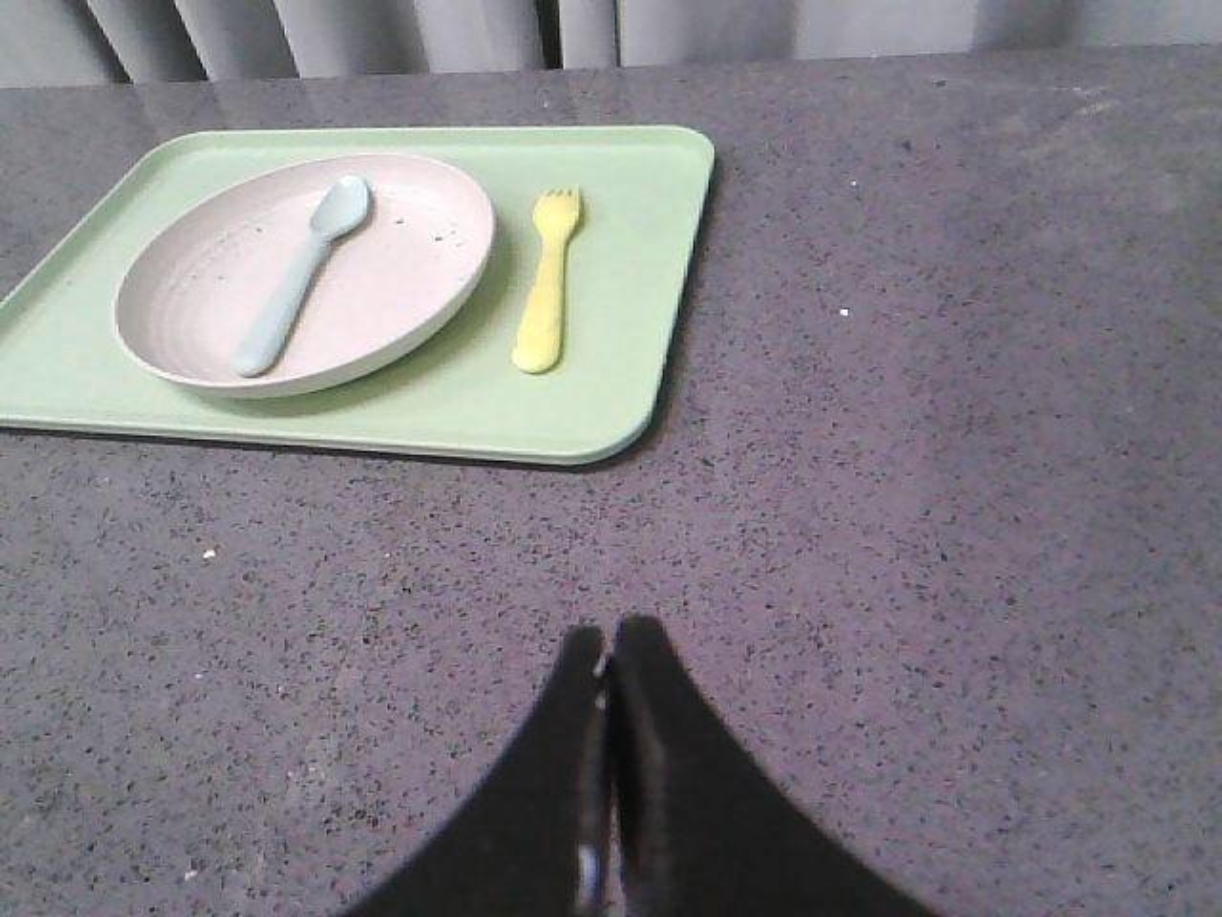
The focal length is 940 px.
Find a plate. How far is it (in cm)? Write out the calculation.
Pixel: (405, 272)
Opposite edges: (120, 339), (493, 215)
Apparent size = sqrt((493 - 120)^2 + (339 - 215)^2) = 393 px
Physical size: about 19.3 cm
Distance = focal length * physical size / apparent size = 940 * 19.3 / 393 = 46.2 cm
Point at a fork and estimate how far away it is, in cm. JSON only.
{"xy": [558, 211], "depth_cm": 52.0}
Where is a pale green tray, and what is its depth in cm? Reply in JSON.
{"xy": [451, 400], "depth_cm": 43.6}
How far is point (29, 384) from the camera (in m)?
0.48
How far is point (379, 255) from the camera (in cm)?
51.9
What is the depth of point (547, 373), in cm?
44.0
